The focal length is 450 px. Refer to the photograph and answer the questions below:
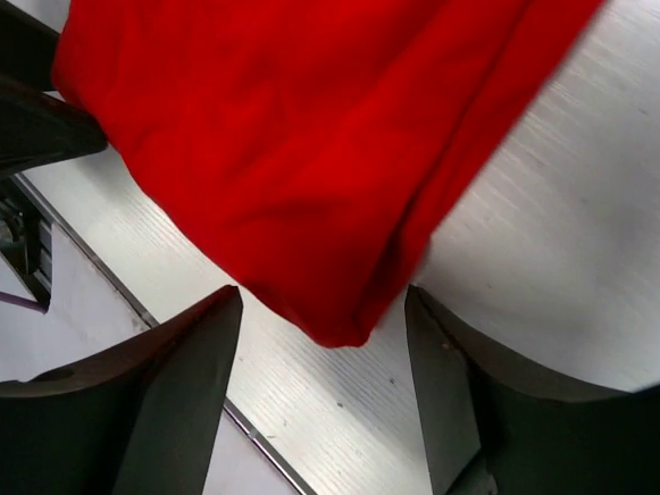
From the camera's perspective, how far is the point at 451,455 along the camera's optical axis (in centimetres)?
9.0

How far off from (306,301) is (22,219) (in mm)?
270

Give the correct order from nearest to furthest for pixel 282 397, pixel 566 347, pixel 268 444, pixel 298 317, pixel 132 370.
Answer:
pixel 132 370 → pixel 566 347 → pixel 298 317 → pixel 282 397 → pixel 268 444

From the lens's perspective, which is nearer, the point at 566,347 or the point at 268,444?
the point at 566,347

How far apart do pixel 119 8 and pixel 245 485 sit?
0.832ft

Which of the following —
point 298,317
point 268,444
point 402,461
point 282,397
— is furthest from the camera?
point 268,444

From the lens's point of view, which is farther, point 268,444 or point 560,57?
point 268,444

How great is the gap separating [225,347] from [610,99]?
0.378 feet

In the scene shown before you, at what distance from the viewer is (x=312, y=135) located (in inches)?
5.37

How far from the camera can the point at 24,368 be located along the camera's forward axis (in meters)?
0.49

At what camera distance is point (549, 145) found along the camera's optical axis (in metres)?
0.11

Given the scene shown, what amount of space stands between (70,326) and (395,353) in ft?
0.95

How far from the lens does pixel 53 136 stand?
0.17 metres

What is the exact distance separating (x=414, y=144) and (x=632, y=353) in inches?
3.12

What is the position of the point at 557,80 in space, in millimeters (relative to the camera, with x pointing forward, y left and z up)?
(101, -53, 39)

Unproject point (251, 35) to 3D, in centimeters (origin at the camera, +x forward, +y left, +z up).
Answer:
(13.3, 2.3, 6.3)

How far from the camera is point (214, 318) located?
11.6 centimetres

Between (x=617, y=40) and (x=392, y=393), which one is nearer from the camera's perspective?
(x=617, y=40)

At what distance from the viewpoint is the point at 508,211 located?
11.9 centimetres

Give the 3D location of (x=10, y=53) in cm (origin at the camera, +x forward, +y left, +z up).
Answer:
(18.9, 13.5, 8.2)

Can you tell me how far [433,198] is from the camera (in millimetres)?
126

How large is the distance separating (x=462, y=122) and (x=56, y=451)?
0.11 metres

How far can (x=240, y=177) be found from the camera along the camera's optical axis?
15.2 cm
